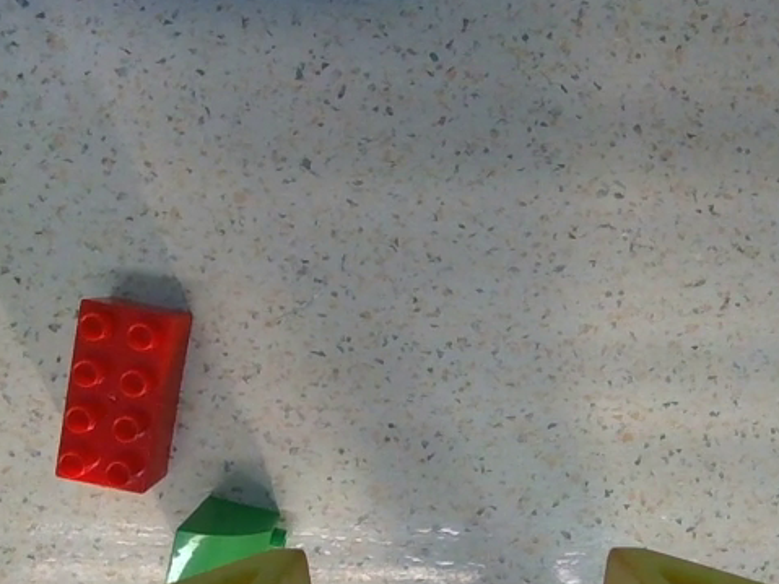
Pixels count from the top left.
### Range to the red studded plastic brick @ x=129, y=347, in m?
0.213

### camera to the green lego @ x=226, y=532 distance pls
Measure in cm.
21.6

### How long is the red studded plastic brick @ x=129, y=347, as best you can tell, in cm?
6.3

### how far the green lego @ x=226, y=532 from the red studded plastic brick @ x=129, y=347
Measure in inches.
2.8

